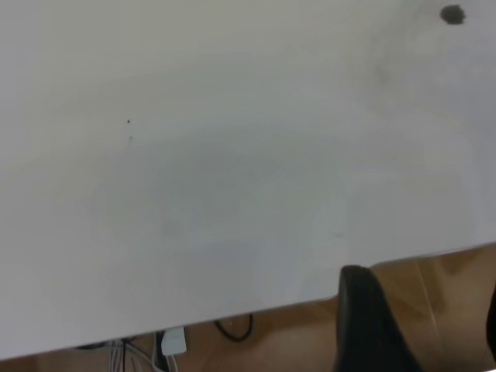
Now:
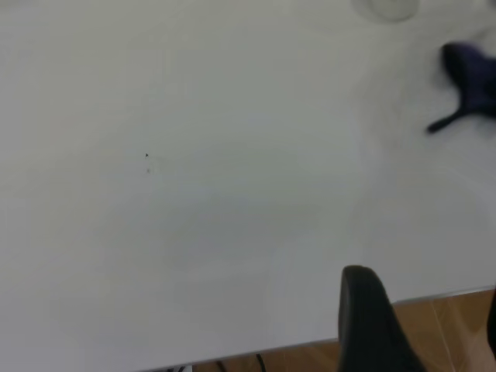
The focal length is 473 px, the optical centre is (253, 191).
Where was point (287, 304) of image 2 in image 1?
[277, 268]
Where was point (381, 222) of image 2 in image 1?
[368, 186]
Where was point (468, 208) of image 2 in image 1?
[453, 171]
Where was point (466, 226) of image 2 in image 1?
[450, 189]
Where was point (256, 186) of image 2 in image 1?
[245, 151]
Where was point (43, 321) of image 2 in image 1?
[39, 288]
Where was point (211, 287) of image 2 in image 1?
[203, 252]
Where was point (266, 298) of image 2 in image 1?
[257, 262]
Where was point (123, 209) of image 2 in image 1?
[112, 176]
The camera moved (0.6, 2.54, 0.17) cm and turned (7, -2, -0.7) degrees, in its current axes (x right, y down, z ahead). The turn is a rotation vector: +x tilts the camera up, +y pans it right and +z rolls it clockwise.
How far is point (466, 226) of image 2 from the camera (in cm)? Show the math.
Match in image 1: (450, 189)
Lens distortion: small
Without the rotation = (450, 189) rotated by (-7, 2, 0.7) degrees = (471, 250)
Parallax in y = 250 - 226 = 24 px
Pixels from centre = 250 - 191 = 59 px
Depth = (focal length × move down - pixels from centre × move ahead) / parallax = (473 × 2.54 - 59 × 0.17) / 24 = (1201.42 - 10.03) / 24 = 1191.39 / 24 = 49.6 cm
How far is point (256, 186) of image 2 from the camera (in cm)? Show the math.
Match in image 1: (245, 151)
Lens distortion: small
Without the rotation = (245, 151) rotated by (-7, 2, 0.7) degrees = (262, 209)
Parallax in y = 209 - 186 = 23 px
Pixels from centre = 209 - 191 = 18 px
Depth = (focal length × move down - pixels from centre × move ahead) / parallax = (473 × 2.54 - 18 × 0.17) / 23 = (1201.42 - 3.06) / 23 = 1198.36 / 23 = 52.1 cm
